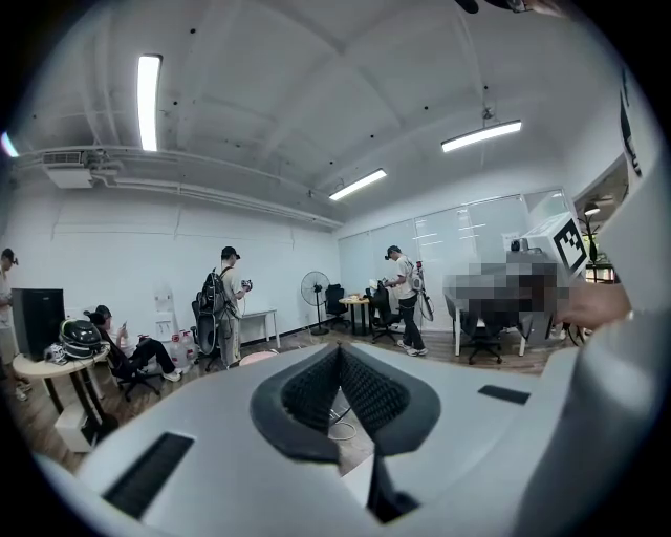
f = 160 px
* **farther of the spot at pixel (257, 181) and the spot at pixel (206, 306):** The spot at pixel (257, 181)
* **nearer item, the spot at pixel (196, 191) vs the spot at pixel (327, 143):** The spot at pixel (196, 191)
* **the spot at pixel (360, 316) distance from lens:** 3.6 m
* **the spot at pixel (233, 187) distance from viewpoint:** 2.6 m
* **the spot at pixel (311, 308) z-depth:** 3.7 m
